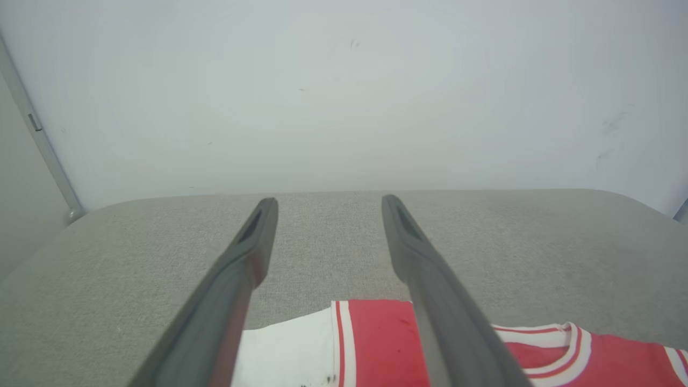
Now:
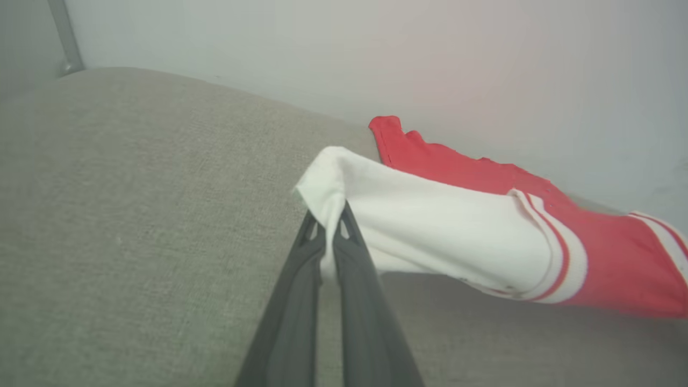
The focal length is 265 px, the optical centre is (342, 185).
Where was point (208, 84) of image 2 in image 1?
[177, 200]
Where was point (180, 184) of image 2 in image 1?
[158, 280]
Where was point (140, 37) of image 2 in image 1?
[124, 176]
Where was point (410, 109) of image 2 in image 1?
[350, 164]
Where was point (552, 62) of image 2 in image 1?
[443, 94]
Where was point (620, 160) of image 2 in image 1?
[547, 144]
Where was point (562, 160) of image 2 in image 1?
[497, 161]
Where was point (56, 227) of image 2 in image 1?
[77, 331]
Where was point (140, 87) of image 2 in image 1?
[125, 218]
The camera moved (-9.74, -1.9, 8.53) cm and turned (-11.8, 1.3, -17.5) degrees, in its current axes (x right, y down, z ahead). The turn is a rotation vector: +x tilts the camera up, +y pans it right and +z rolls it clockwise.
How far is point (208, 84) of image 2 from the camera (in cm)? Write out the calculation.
In image 1: (177, 200)
Lens distortion: small
With the camera's turn undone = (177, 200) rotated by (11.8, -1.3, 17.5) degrees = (175, 92)
Parallax in x = 175 - 208 = -33 px
Pixels from centre = 175 - 342 = -167 px
Depth = (focal length * move right - pixels from centre * move ahead) / parallax = (265 * (-9.74) - (-167) * 8.53) / (-33) = (-2581.1 - (-1424.51)) / (-33) = -1156.59 / (-33) = 35.0 cm
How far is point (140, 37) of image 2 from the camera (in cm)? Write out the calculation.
In image 1: (124, 176)
Lens distortion: too large to triangulate
Depth by eye: about 46.7 cm
